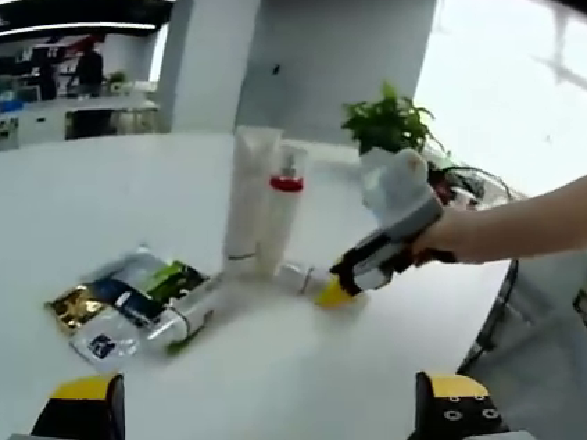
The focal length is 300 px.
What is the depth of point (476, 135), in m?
1.651
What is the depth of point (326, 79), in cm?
247.7
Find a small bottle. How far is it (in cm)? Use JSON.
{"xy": [286, 179], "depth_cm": 33.7}
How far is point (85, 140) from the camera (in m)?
0.854
